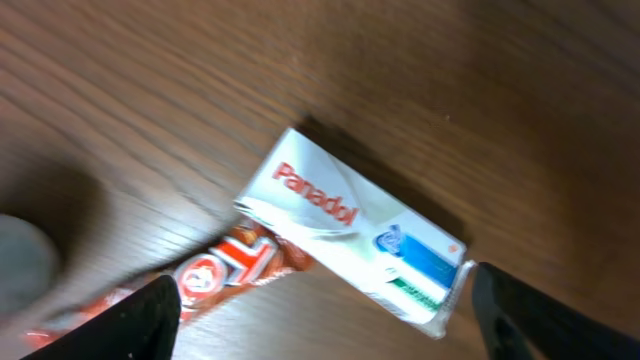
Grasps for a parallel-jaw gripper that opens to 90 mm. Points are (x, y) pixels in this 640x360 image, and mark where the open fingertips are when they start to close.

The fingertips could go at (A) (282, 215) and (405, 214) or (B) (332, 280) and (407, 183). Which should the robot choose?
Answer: B

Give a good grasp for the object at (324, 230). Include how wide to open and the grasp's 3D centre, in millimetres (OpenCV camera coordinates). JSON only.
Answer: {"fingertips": [[337, 284], [417, 188]], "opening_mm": 76, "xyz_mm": [36, 36, 197]}

